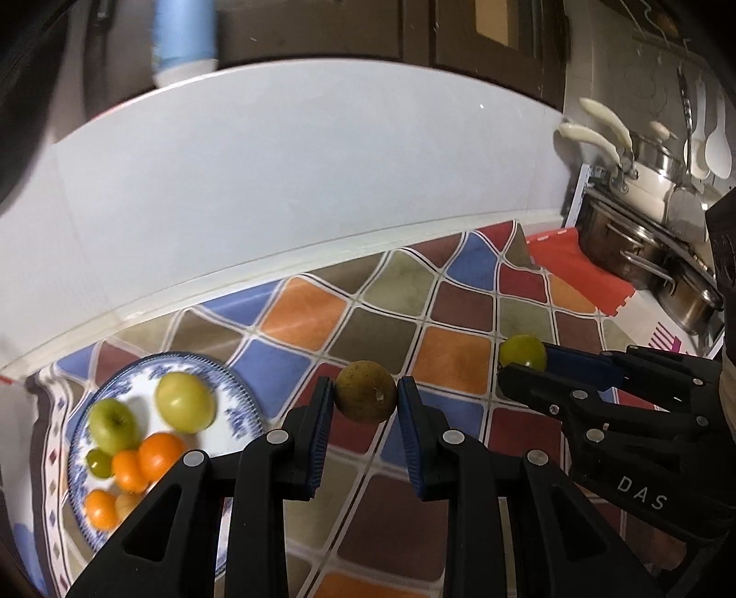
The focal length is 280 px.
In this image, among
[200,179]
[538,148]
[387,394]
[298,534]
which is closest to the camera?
[387,394]

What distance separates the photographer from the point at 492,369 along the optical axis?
0.770 feet

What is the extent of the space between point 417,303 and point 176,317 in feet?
0.816

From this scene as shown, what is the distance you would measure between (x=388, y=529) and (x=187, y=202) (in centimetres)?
29.3

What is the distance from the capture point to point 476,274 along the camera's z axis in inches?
13.32

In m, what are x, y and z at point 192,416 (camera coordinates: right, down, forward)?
(-0.126, 0.076, 0.168)

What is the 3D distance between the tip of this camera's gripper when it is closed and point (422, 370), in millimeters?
119

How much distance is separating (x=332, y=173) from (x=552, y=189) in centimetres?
40.9

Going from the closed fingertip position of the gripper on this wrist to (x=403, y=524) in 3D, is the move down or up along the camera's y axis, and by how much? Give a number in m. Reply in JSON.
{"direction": "down", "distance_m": 0.101}

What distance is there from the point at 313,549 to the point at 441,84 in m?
0.411

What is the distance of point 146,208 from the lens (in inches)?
7.04

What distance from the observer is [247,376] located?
231 mm

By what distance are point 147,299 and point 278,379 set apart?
165mm

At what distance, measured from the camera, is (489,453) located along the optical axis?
0.223 ft

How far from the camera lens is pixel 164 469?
131 millimetres

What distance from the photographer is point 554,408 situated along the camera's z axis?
3.92 inches

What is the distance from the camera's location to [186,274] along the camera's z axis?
235 mm

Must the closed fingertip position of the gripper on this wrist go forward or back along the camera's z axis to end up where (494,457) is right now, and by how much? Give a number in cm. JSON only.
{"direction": "back", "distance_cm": 6.0}

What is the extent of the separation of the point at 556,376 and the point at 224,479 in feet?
0.456

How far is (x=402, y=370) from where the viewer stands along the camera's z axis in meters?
0.238

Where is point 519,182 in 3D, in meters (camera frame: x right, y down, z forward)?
(0.235, -0.197, 0.349)

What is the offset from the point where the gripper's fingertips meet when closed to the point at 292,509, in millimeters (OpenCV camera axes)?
(-47, 95, 18)

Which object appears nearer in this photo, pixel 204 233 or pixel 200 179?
pixel 200 179

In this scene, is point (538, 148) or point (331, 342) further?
point (538, 148)

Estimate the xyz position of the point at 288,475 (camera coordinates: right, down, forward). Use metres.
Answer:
(-0.021, 0.045, 0.066)

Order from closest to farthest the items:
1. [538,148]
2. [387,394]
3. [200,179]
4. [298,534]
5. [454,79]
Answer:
1. [387,394]
2. [298,534]
3. [200,179]
4. [454,79]
5. [538,148]

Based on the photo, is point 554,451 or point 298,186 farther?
point 298,186
